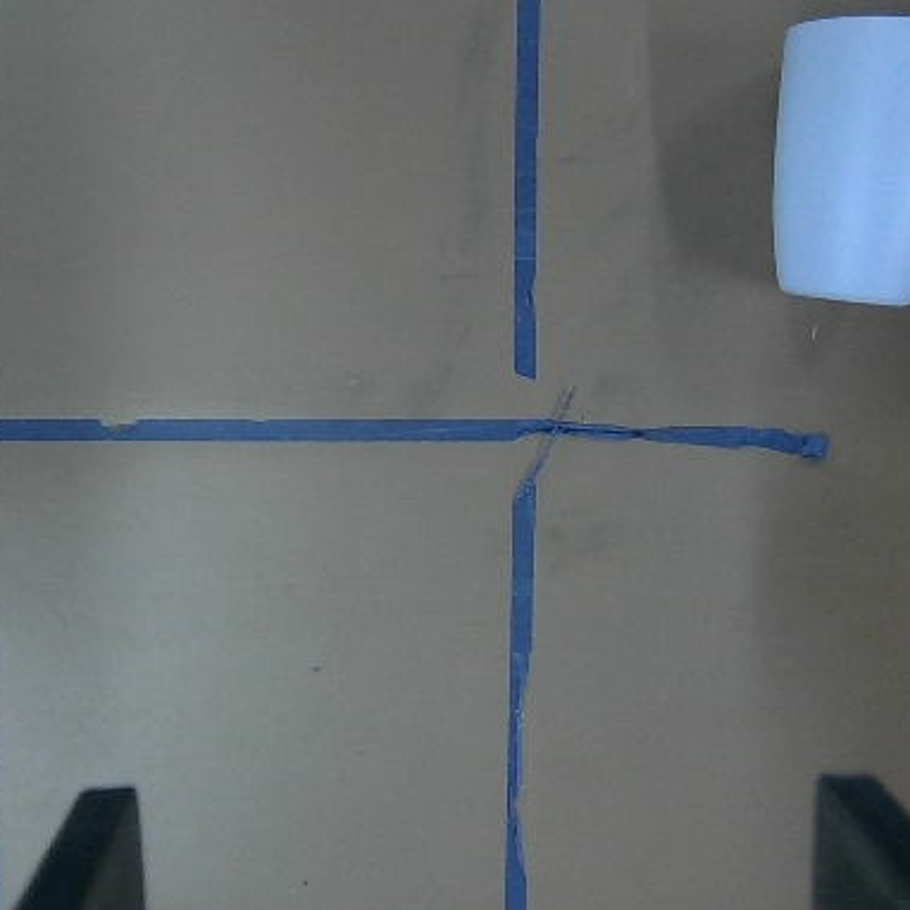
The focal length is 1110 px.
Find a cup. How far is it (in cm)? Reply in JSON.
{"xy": [877, 89], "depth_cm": 42.8}
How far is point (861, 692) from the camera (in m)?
0.512
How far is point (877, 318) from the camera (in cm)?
50.1
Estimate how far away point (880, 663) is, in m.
0.511
